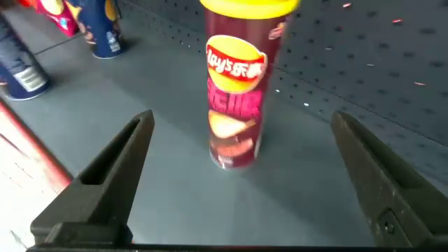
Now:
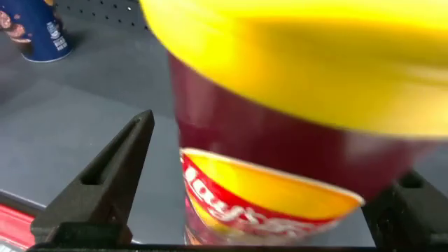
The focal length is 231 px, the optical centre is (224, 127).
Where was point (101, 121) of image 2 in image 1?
[117, 109]
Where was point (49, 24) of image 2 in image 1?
[108, 33]
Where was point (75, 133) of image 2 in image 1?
[97, 113]
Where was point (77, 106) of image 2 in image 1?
[107, 94]
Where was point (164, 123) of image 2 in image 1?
[158, 121]
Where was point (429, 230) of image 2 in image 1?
on the gripper
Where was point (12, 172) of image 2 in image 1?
[53, 130]
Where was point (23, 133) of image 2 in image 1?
[69, 106]
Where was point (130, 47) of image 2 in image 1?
[165, 55]
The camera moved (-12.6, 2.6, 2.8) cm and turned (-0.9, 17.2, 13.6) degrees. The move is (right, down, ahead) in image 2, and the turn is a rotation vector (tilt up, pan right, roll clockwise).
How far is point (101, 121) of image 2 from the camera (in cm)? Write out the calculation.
Match in image 1: (117, 109)
Lens distortion: small
Without the rotation = (117, 109) rotated by (0.9, -17.2, -13.6) degrees = (14, 142)
Parallax in x = 14 − 101 = -87 px
Pixels from centre = 14 − 224 = -210 px
Depth = (focal length × move right − pixels from centre × move ahead) / parallax = (231 × (-12.6) − (-210) × 2.8) / (-87) = (-2910.6 − (-588)) / (-87) = -2322.6 / (-87) = 26.7 cm
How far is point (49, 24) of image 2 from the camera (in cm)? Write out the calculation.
Match in image 1: (108, 33)
Lens distortion: small
Without the rotation = (108, 33) rotated by (0.9, -17.2, -13.6) degrees = (-26, 51)
Parallax in x = -26 − 49 = -75 px
Pixels from centre = -26 − 224 = -250 px
Depth = (focal length × move right − pixels from centre × move ahead) / parallax = (231 × (-12.6) − (-250) × 2.8) / (-75) = (-2910.6 − (-700)) / (-75) = -2210.6 / (-75) = 29.5 cm
